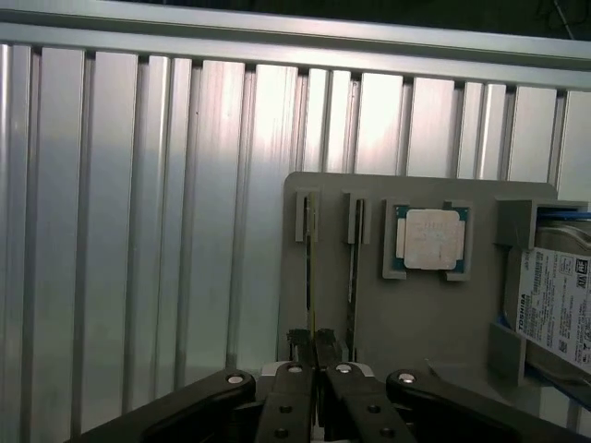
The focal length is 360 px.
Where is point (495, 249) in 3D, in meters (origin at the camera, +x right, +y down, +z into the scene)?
(0.151, 0.018, 0.271)

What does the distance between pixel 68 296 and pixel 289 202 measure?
0.18 m

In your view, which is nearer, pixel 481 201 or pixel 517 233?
pixel 517 233

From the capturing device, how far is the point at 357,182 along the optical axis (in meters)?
0.27

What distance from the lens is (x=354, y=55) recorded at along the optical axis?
272 mm

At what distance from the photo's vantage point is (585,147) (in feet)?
0.92

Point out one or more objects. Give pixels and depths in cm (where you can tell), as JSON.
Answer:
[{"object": "hard drive", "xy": [560, 298], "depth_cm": 21.1}, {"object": "ram", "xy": [311, 268]}, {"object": "silver processor", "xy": [431, 238], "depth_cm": 25.8}]

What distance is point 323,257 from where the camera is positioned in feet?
0.88

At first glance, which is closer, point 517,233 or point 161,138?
point 517,233

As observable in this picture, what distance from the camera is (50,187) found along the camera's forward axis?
0.27 meters

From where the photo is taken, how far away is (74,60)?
0.27 meters

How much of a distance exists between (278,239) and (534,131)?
0.701ft

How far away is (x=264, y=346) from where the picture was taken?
27.9 cm

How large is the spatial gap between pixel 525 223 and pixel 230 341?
22.6cm

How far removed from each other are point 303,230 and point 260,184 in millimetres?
52

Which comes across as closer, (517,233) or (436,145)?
(517,233)

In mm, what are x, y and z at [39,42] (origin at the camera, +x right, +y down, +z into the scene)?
(-189, -136, 267)

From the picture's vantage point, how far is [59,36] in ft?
0.87
